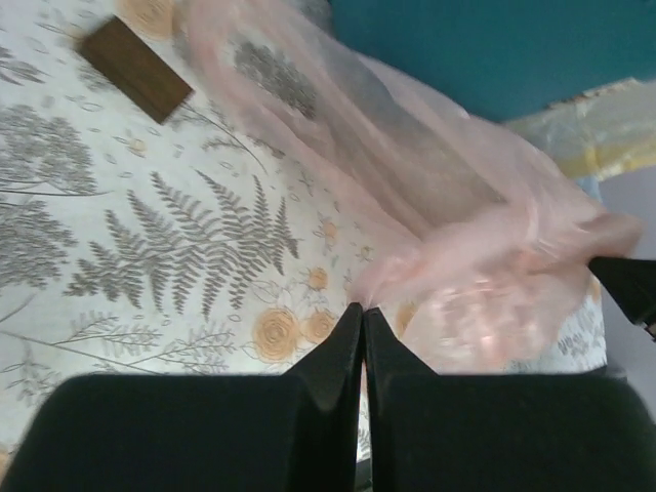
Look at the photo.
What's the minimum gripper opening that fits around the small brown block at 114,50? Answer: 3.1 centimetres or so.
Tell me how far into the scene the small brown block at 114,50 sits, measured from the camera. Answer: It's 25.9 centimetres away.
